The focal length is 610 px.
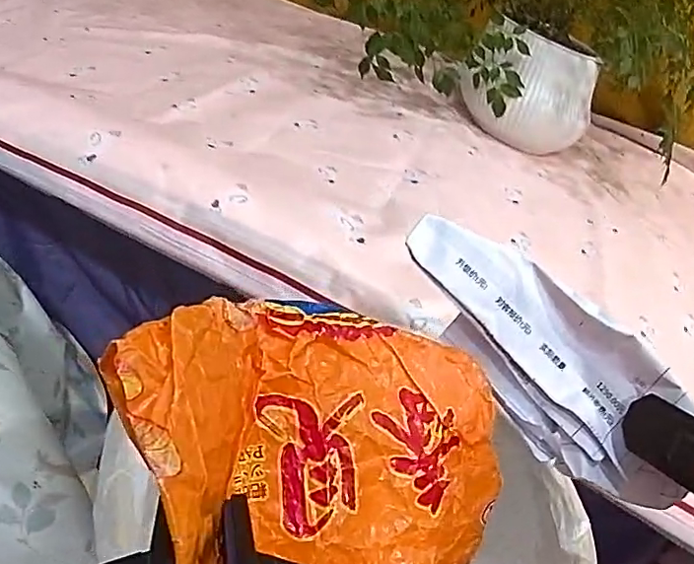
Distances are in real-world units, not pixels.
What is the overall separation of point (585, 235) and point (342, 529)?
486mm

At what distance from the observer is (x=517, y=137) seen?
0.659 meters

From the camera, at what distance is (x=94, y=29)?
2.152ft

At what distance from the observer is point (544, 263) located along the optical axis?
477 mm

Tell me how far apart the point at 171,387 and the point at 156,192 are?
29.1 centimetres

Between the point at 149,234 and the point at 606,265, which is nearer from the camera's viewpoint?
the point at 149,234

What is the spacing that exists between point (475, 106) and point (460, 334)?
1.744 feet

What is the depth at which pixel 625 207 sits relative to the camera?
0.661 m

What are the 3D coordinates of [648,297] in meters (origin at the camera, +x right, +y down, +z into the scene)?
(0.274, 0.006, 0.500)

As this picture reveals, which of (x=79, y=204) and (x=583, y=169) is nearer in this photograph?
(x=79, y=204)

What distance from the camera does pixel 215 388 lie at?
12.6 centimetres

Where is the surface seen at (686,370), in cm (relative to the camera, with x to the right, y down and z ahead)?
(27.9, 6.0, 43.2)

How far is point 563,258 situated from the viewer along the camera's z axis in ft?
1.628

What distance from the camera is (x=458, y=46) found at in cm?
62.1

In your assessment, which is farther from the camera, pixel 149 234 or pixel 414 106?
pixel 414 106

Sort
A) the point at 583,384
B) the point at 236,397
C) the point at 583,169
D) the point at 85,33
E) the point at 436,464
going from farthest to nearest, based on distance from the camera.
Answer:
1. the point at 583,169
2. the point at 85,33
3. the point at 583,384
4. the point at 436,464
5. the point at 236,397

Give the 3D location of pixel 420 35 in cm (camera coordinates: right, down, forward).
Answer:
(8.5, -25.2, 58.9)

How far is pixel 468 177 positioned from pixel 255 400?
0.461m

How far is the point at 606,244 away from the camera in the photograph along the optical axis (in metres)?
0.550

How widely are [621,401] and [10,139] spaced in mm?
429

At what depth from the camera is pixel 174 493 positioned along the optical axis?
10.9 cm

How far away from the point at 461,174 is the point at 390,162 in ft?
0.245

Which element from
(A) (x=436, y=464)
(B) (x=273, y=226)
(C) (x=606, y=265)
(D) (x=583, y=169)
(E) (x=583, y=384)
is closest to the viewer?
(A) (x=436, y=464)
